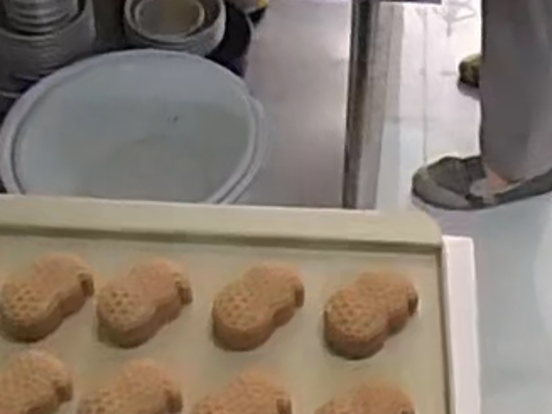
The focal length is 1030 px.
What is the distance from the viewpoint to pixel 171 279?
28.45 inches

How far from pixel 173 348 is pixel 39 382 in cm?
10.4

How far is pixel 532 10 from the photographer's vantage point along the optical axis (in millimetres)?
1505

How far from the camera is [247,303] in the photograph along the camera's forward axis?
709mm

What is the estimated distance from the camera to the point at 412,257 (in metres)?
0.763

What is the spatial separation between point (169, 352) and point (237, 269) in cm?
7.9

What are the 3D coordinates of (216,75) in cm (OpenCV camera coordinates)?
(-9.5, -21.1, 164.1)

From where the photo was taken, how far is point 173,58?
162.3 cm

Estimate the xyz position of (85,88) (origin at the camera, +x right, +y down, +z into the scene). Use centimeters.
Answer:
(-28.7, -17.8, 153.8)

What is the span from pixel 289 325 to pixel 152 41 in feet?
3.286

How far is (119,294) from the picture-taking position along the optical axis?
28.15 inches

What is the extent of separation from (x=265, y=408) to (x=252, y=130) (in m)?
1.004

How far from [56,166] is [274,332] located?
87.6cm

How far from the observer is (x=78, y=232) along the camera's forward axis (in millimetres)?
782

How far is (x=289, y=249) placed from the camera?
77.1 cm

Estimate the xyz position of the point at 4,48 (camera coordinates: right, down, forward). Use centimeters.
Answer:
(-44.7, -26.1, 167.9)

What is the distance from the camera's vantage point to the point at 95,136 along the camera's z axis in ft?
5.080
